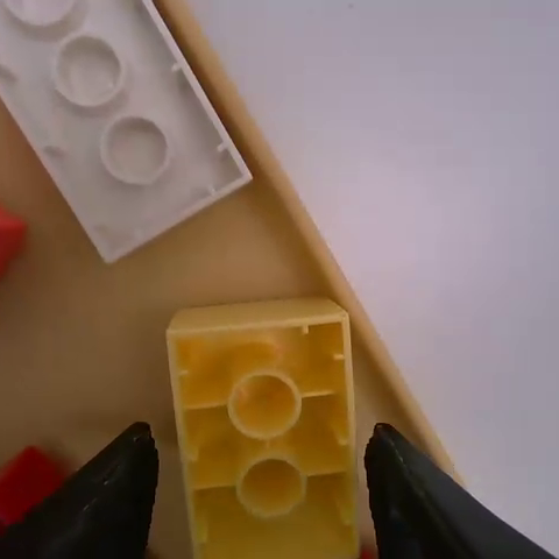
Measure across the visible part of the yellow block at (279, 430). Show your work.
Actual size ~ 3.1 cm
Opposite edges: (180, 436), (353, 427)
Size in the image = sqrt((353 - 180)**2 + (436 - 427)**2) = 173 px
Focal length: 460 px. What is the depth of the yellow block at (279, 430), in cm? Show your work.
Depth = focal length * actual size / size in the image = 460 * 3.1 / 173 = 8.2 cm
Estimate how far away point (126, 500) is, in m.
0.075
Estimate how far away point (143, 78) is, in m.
0.084
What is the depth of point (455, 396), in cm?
11.1
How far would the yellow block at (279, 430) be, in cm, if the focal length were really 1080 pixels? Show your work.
Depth = focal length * actual size / size in the image = 1080 * 3.1 / 173 = 19.4 cm
